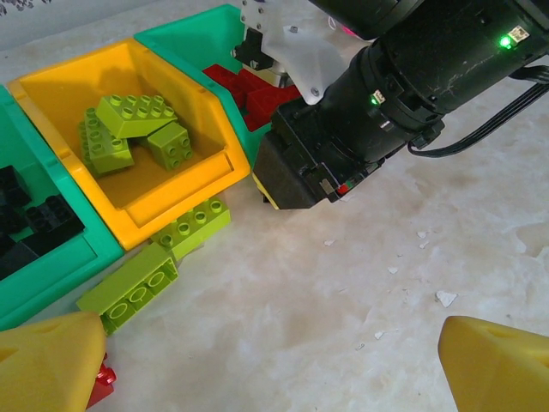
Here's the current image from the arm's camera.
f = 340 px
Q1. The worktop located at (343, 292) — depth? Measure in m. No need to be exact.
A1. Close to 0.26 m.

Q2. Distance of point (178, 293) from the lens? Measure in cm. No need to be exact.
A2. Approximately 25 cm.

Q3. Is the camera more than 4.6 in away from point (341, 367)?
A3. Yes

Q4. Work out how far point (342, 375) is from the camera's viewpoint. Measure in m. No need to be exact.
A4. About 0.22 m from the camera.

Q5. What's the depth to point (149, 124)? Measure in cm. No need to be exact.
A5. Point (149, 124) sits about 30 cm away.

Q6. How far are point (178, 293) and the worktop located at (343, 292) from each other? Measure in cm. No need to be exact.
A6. Best guess: 12 cm.

